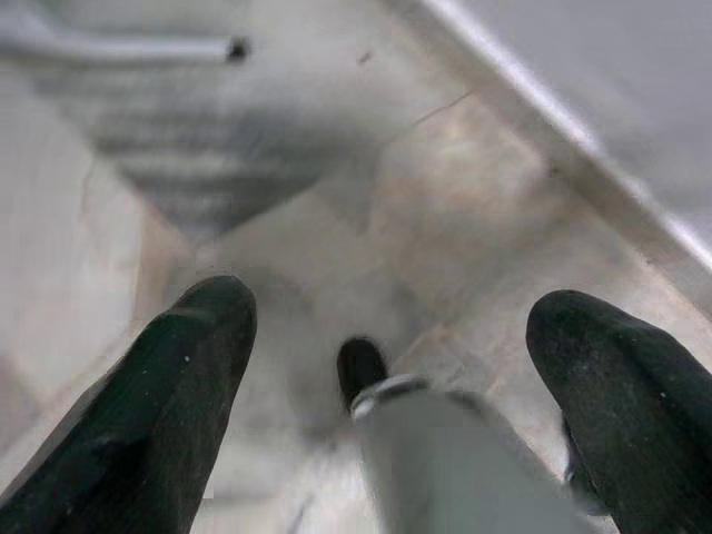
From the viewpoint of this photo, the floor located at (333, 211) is 68.1 centimeters away.
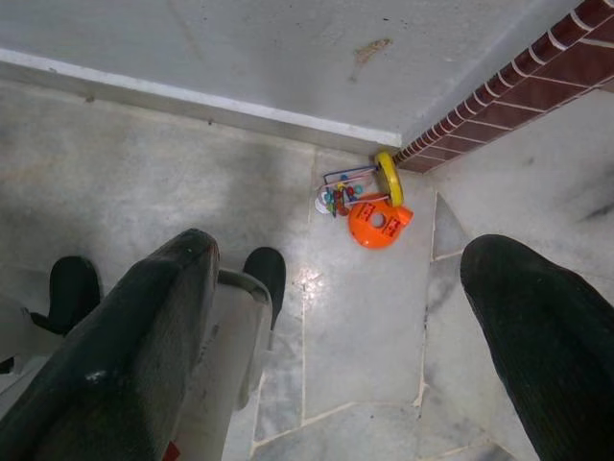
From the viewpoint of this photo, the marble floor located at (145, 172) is 63.7 centimeters away.
